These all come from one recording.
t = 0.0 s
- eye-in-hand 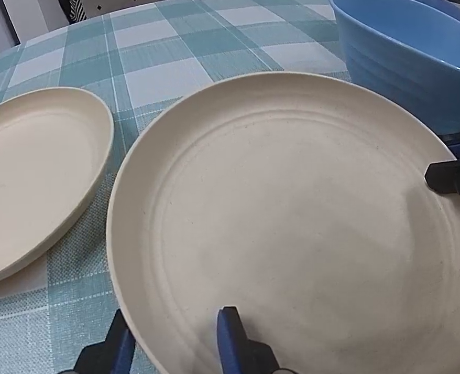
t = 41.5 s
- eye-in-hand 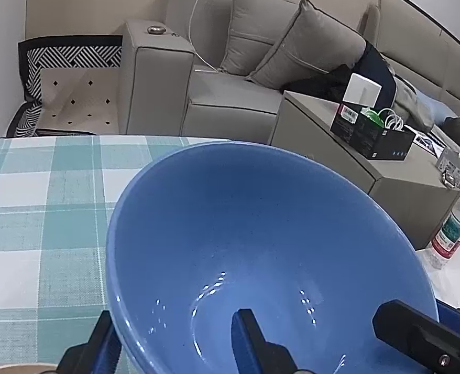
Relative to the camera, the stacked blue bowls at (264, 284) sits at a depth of 20.0 centimeters.
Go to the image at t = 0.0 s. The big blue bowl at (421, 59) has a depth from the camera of 16.1 centimeters.
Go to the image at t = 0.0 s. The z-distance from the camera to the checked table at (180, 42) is 35.6 centimeters.
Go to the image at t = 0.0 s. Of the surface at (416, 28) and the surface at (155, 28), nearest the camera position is the surface at (416, 28).
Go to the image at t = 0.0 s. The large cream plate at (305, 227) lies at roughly 16.5 centimeters from the camera.
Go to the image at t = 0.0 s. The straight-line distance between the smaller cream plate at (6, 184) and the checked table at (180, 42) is 25.4 centimeters.
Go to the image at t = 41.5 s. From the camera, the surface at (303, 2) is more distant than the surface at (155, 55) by 21.0 centimeters.
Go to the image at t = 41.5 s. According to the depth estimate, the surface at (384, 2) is 164.9 centimeters from the camera.
